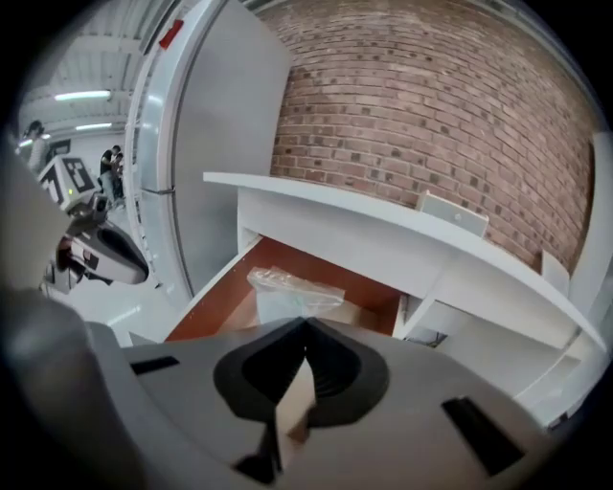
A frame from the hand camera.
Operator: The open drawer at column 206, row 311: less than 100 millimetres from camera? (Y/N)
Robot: N.
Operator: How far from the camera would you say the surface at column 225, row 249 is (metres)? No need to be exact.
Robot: Estimated at 0.63 metres.
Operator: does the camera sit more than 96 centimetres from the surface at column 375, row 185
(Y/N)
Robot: N.
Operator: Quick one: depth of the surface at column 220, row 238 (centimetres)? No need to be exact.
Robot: That's 58 centimetres.
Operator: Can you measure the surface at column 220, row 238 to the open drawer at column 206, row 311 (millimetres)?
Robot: Around 449 millimetres.
